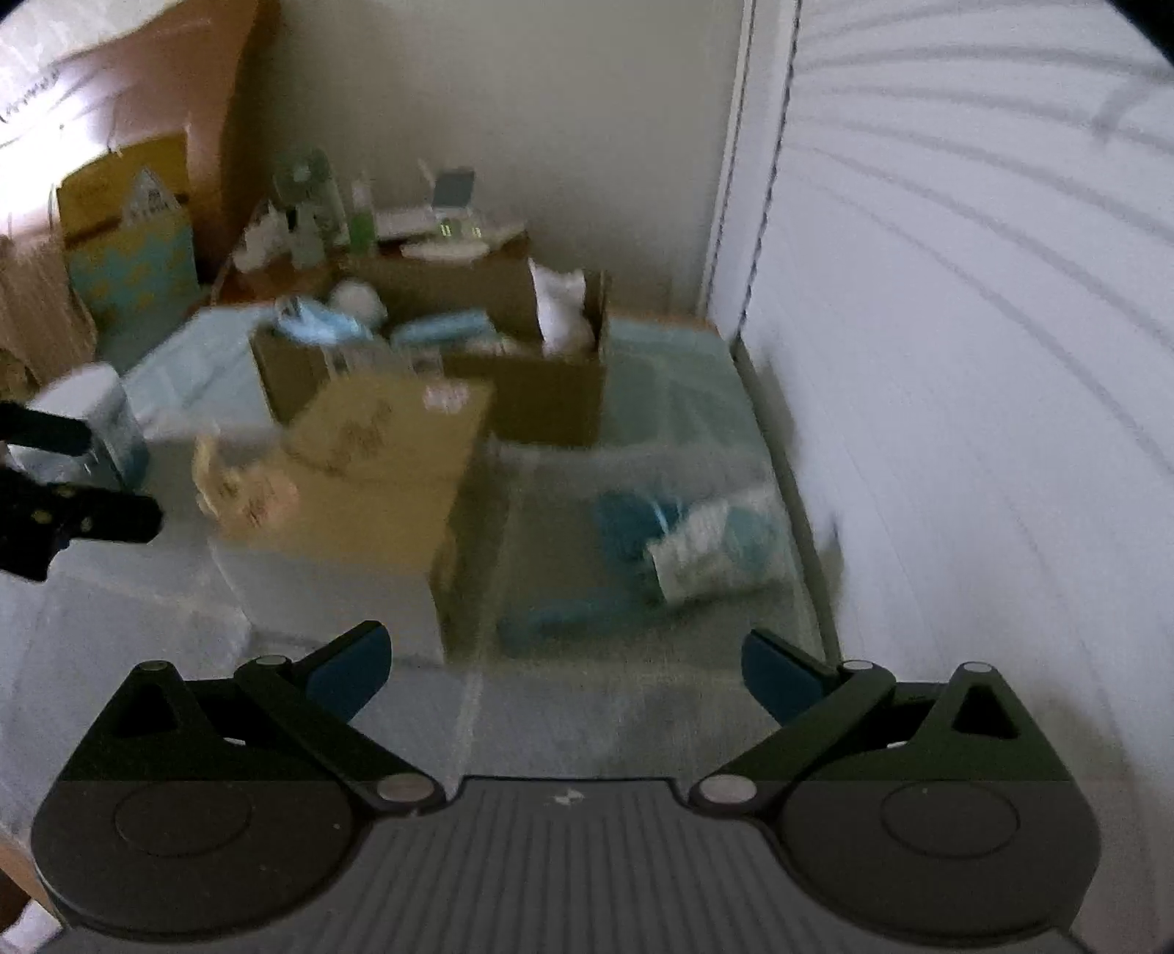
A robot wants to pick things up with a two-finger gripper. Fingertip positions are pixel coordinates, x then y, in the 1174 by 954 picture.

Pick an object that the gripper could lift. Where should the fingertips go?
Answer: [[688, 506], [762, 631]]

